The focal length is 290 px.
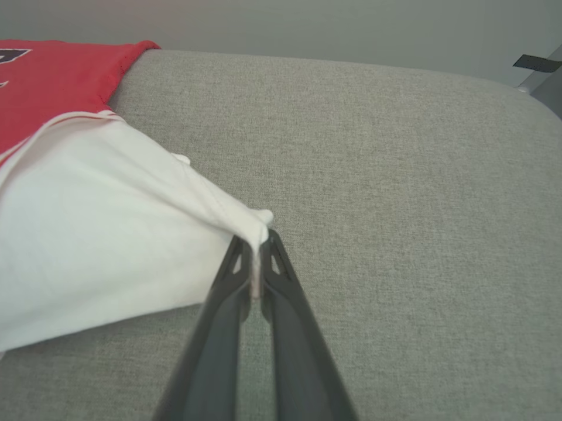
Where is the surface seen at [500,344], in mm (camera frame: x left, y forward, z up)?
(-118, 166, -72)

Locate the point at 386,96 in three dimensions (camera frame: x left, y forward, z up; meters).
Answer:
(-0.081, 0.232, 0.089)

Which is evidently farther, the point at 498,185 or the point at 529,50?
the point at 529,50

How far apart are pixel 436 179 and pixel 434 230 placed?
0.039m

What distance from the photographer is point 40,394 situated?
0.116 meters

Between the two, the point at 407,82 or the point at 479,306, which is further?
the point at 407,82

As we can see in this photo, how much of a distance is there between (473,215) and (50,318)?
244mm

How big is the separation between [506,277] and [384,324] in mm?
86

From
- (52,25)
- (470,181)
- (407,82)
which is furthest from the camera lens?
(52,25)

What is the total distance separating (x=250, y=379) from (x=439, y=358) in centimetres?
9.8

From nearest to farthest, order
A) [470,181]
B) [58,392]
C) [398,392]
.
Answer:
[58,392]
[398,392]
[470,181]

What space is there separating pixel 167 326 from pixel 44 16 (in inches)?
19.32

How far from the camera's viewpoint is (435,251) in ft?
0.598

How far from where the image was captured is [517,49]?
38.9 centimetres

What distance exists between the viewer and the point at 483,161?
221 mm

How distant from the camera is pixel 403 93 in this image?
0.237 m

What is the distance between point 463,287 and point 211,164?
16.7cm

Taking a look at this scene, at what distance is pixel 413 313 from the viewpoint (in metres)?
0.164

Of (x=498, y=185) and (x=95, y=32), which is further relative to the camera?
(x=95, y=32)

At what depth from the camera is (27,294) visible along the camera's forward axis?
0.360 ft

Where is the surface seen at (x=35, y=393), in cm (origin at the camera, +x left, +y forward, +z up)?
(11.2, 11.5, -8.5)

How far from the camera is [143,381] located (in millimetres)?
126

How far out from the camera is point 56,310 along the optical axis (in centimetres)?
11.4
